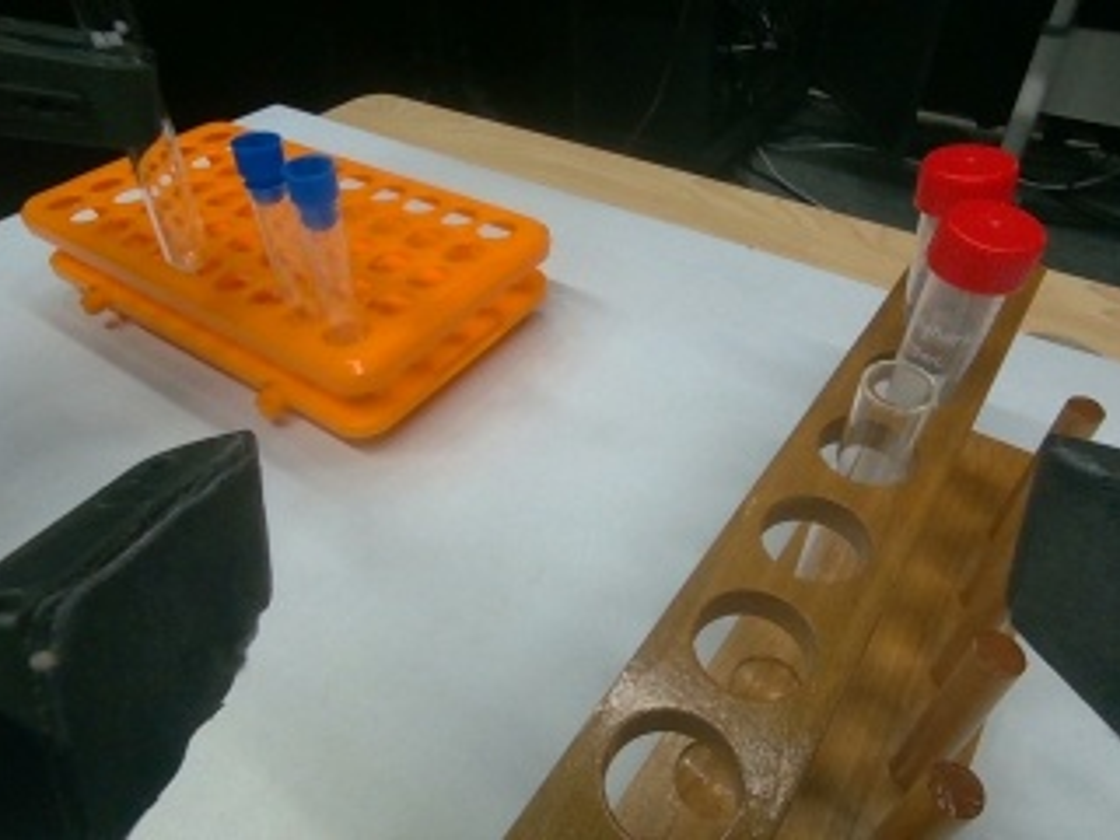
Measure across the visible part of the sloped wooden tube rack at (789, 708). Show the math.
Real size ~ 6.5 cm
Edges: (730, 523), (990, 707)
Size in pixels = sqrt((990 - 730)**2 + (707 - 523)**2) = 319 px
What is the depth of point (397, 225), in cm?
34.6
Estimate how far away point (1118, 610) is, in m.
0.072
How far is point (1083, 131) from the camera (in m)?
1.758
